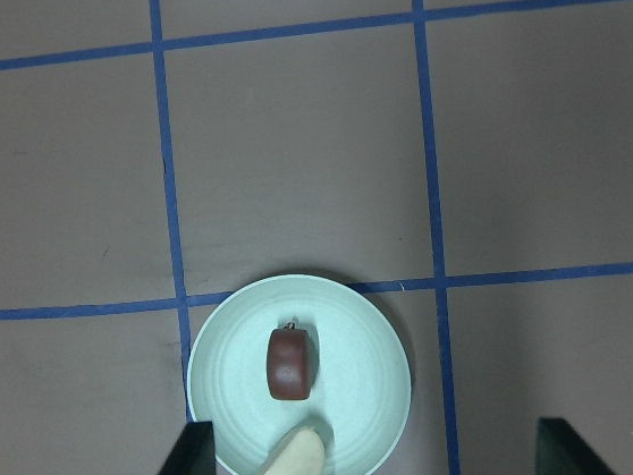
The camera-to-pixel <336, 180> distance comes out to 49 cm.
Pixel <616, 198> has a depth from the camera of 46 cm.
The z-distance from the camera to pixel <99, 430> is 52 cm.
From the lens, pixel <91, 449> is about 52 cm away.
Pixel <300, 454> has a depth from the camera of 46 cm.
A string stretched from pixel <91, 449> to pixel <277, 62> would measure 41 cm.
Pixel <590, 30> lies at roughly 46 cm from the camera.
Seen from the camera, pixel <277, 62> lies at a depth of 49 cm.
